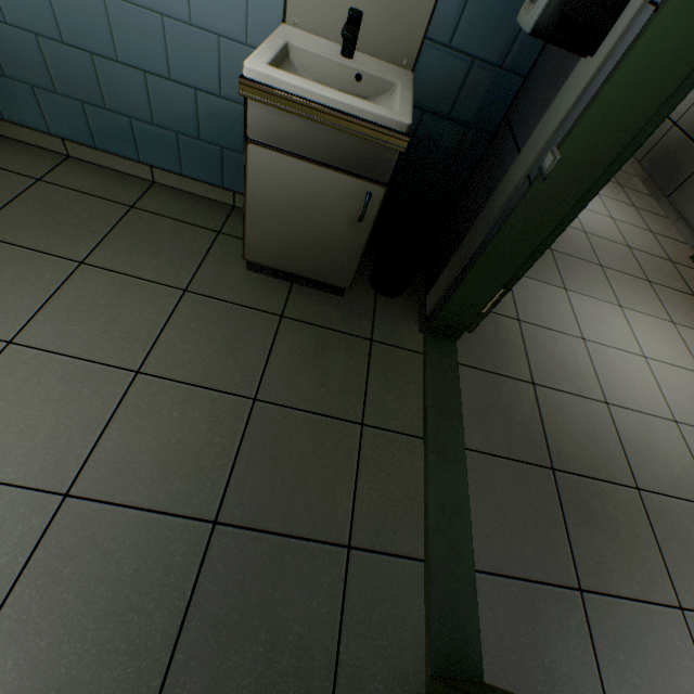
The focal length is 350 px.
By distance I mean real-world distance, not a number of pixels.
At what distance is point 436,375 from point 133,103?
2.17 meters

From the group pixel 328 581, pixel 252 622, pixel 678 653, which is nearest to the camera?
pixel 252 622

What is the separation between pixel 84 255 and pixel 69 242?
4.5 inches

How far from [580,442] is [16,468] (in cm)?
249

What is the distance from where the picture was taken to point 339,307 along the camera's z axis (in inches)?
78.2

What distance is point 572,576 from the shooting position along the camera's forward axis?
4.80 feet

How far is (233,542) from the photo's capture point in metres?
1.22

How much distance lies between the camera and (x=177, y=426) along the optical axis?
139 centimetres

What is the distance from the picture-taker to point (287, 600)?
1.17 meters

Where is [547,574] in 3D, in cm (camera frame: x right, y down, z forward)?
(83, 94, 144)

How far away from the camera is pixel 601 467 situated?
1.82 metres

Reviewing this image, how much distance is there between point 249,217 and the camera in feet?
5.39

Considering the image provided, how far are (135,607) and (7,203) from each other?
80.3 inches

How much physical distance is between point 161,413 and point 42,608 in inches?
25.4

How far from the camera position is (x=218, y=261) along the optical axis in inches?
76.5

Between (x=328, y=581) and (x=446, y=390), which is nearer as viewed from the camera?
(x=328, y=581)

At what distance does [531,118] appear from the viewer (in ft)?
4.58

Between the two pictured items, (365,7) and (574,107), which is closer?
(574,107)

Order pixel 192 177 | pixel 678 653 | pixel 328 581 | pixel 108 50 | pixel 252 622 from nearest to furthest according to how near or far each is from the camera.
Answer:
pixel 252 622, pixel 328 581, pixel 678 653, pixel 108 50, pixel 192 177

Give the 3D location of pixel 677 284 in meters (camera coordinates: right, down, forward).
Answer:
(3.09, -0.58, 3.24)

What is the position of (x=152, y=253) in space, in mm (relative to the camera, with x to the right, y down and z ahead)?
(-1042, -502, 1858)

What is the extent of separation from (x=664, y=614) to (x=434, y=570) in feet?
3.50
